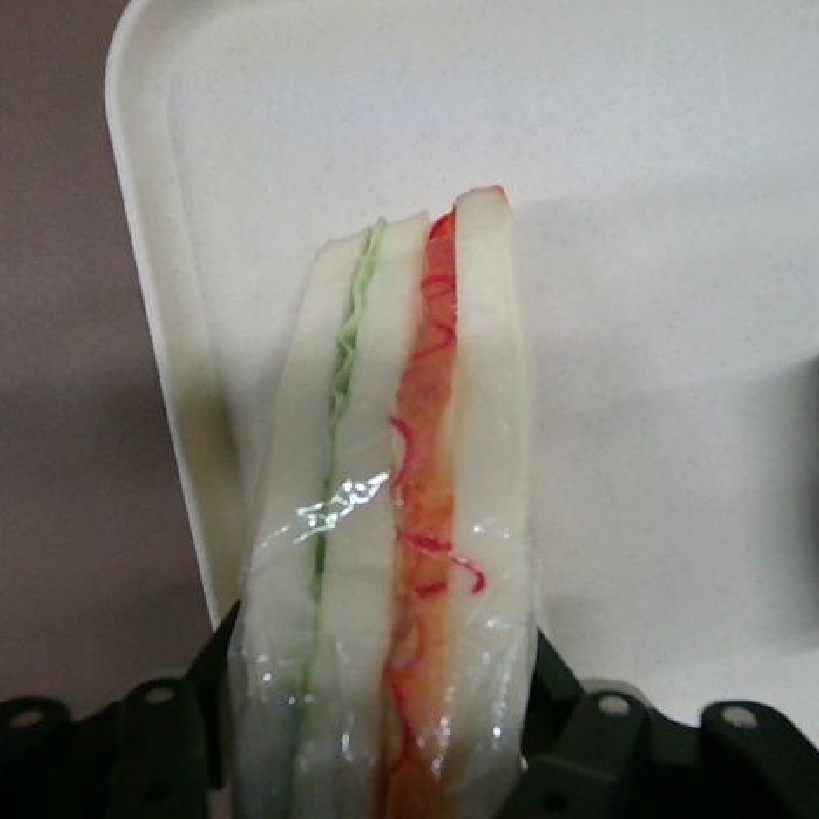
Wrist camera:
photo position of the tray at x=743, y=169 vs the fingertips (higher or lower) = higher
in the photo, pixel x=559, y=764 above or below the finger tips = below
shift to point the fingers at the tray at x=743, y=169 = right: 9 cm, up: 11 cm
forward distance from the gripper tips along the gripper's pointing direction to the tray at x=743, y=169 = 2 cm
